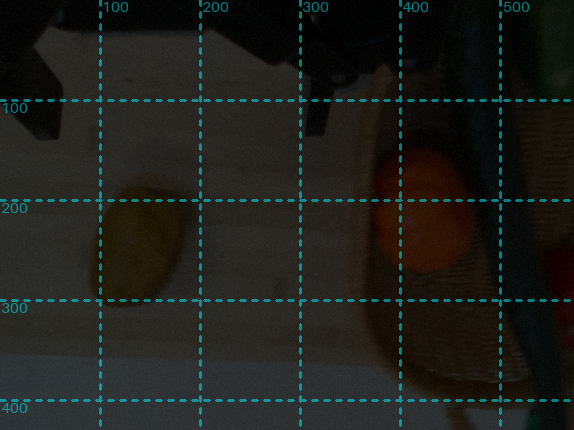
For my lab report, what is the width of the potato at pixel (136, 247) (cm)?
5.8 centimeters
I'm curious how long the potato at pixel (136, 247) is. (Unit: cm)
8.7 centimeters
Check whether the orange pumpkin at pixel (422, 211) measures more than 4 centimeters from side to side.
yes
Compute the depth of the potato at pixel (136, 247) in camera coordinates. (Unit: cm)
36.5 centimeters
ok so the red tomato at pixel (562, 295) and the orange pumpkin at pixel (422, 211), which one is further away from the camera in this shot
the red tomato
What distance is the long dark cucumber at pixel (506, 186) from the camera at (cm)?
36.0 centimeters
